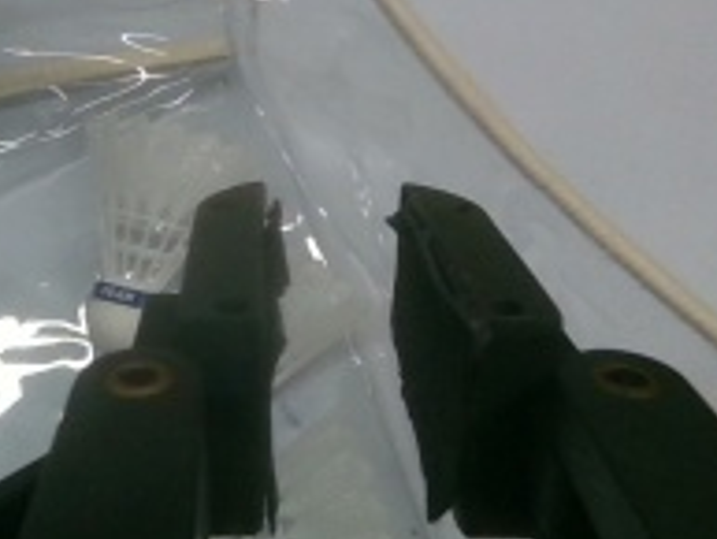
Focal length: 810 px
Query: Find the real distance, not the image one, between the spot at (354, 206) and the spot at (87, 109). (in inches) Roughly is fine. Tell me briefly.
Result: Best guess: 5in.
Query: What's the z-distance of the spot at (87, 109) from the camera? (in inches) Roughly is fine. Answer in a sentence.
Result: I'd say 12in.
Query: The spot at (354, 206) closer than 30in to the lens?
Result: yes
Query: Please identify which of the spot at (499, 485) and the spot at (707, 202) is nearest the camera. Answer in a sentence.
Result: The spot at (499, 485) is in front.
Query: Quick one: depth of the spot at (518, 306)? (in inches) Roughly is fine. Tell me briefly.
Result: Close to 3in.
Query: Report the depth value at the spot at (369, 317). (in inches) Roughly is fine. Tell me briefly.
Result: Roughly 13in.
Query: What distance is the spot at (365, 24) from the camera at? (in inches) Roughly is fine. Tell me briefly.
Result: About 15in from the camera.
Query: how far apart the spot at (365, 24) and the spot at (707, 202)
(in inches) Roughly is fine. Tell me briefly.
Result: roughly 8in
